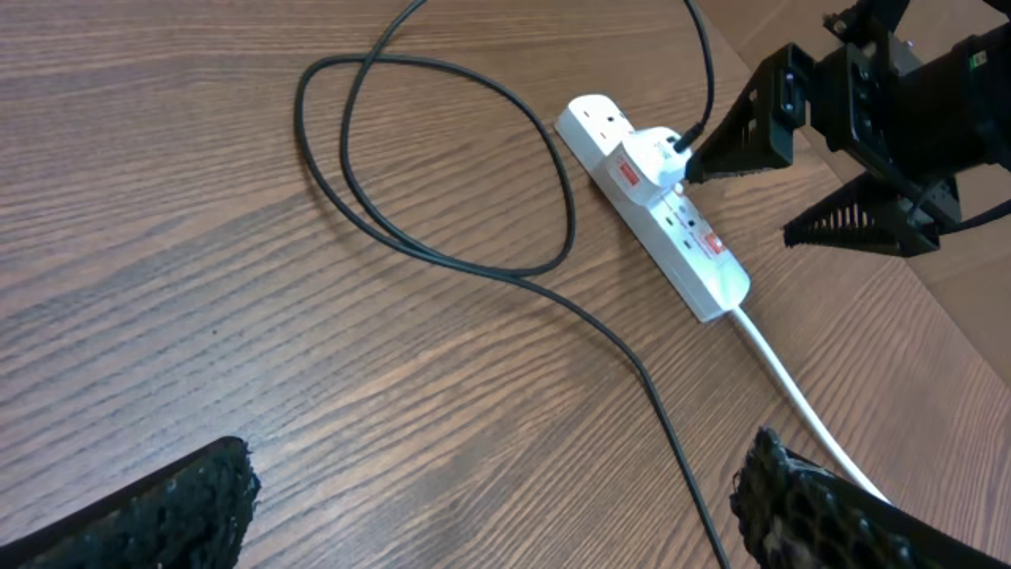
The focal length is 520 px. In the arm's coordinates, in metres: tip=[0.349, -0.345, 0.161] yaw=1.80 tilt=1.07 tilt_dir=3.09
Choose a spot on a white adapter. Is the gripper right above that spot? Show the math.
White adapter: pixel (629, 158)
Going straight down, the gripper lands at: (332, 538)
Offset right in the image ≈ 0.155 m
Offset up in the image ≈ 0.249 m
Image right, in the arm's axes = (cos(yaw), sin(yaw)) = (cos(1.80), sin(1.80)) = (-0.227, 0.974)
Image up, in the arm's axes = (-sin(yaw), cos(yaw)) = (-0.974, -0.227)
Move = offset right × image right + offset up × image up = 0.155 × (-0.227, 0.974) + 0.249 × (-0.974, -0.227) = (-0.278, 0.094) m
Goal = tip + move = (0.349, -0.345) + (-0.278, 0.094) = (0.071, -0.251) m
Distance to move = √((-0.278)² + 0.094²) = 0.293 m
Lined up (within 0.02 m)? 0.293 ≥ 0.02, so no
